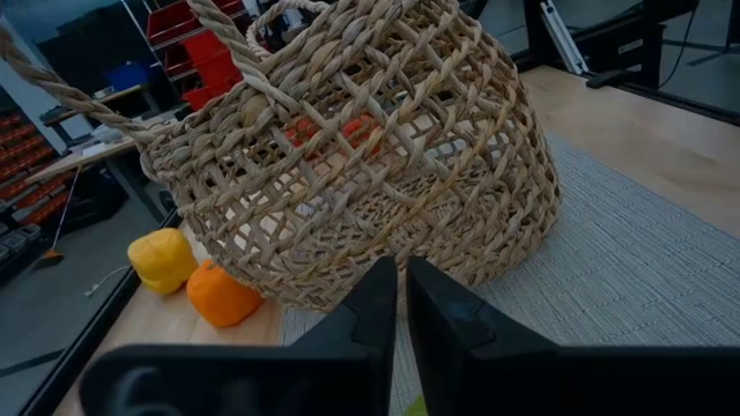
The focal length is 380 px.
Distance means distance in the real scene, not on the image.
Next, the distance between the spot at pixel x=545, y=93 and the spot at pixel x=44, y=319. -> Roughly 306.7 centimetres
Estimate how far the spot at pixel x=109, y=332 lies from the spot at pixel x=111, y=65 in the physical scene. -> Roughly 412.9 centimetres
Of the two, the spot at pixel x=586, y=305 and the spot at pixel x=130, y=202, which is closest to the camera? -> The spot at pixel x=586, y=305
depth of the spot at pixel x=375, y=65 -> Roughly 19.5 centimetres
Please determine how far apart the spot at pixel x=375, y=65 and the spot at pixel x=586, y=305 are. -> Roughly 21.4 centimetres
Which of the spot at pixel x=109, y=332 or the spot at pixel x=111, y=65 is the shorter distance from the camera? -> The spot at pixel x=109, y=332
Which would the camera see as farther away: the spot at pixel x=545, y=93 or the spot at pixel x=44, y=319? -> The spot at pixel x=44, y=319
